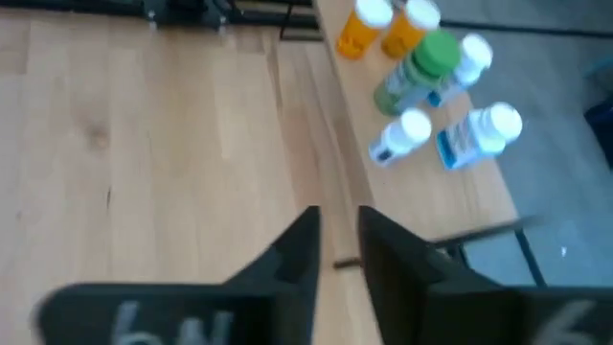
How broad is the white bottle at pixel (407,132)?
1.4 inches
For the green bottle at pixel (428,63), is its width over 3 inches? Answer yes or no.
No
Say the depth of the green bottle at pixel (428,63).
12.0 inches
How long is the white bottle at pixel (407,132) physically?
2.8 inches
